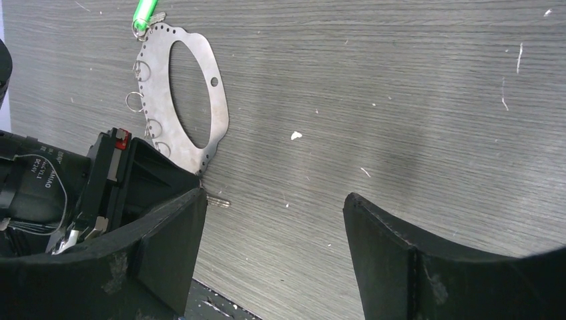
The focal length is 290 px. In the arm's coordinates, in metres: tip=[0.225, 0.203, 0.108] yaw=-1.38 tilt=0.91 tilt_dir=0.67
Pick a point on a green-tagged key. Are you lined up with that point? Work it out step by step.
Green-tagged key: pixel (142, 20)
Where the gripper would land if lowered vertically: (336, 175)
Offset right in the image: about -0.217 m
Offset up in the image: about 0.158 m
Image right, in the arm's axes = (cos(yaw), sin(yaw)) = (cos(-1.38), sin(-1.38)) = (0.190, -0.982)
Image up, in the arm's axes = (-sin(yaw), cos(yaw)) = (0.982, 0.190)
Move = offset right * image right + offset up * image up = -0.217 * (0.190, -0.982) + 0.158 * (0.982, 0.190) = (0.114, 0.243) m
Target = tip + move = (0.225, 0.203) + (0.114, 0.243) = (0.339, 0.446) m
Length of the move = sqrt(0.114^2 + 0.243^2) = 0.268 m
Lined up (within 0.02 m)? 0.268 >= 0.02, so no
